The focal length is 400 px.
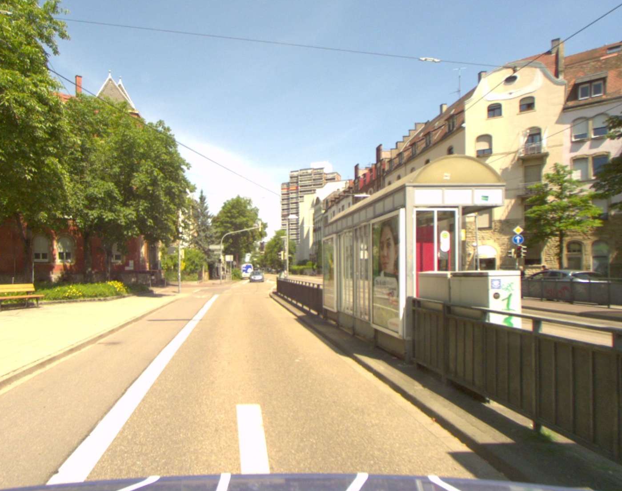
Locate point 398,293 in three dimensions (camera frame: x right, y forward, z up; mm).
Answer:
(1134, 6046, -686)

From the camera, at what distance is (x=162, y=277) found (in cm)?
3972

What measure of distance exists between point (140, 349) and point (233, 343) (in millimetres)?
2020

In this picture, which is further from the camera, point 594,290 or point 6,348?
point 594,290

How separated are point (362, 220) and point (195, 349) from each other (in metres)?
4.19

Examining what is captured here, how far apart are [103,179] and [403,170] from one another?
43.5 m

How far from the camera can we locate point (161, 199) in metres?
19.9

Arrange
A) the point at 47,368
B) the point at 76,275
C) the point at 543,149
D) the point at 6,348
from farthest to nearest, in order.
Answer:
the point at 543,149
the point at 76,275
the point at 6,348
the point at 47,368

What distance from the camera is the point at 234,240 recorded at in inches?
2421

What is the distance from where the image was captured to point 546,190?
38176 millimetres

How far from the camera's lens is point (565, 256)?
1585 inches

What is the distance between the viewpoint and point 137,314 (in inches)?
531

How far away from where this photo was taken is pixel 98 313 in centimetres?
1295

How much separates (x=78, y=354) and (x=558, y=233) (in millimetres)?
38809

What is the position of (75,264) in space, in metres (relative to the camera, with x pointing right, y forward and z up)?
(-21.31, 33.01, -1.62)

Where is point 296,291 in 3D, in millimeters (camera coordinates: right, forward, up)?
(-752, 16381, -1879)

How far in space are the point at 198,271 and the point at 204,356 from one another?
39084mm

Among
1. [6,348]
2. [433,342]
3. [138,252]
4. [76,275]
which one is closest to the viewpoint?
[433,342]

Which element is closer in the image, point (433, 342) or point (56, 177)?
point (433, 342)

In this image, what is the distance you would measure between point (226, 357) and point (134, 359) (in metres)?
1.71

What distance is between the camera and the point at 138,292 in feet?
74.0

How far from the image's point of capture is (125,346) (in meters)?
8.19

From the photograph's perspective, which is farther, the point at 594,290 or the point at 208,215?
the point at 208,215
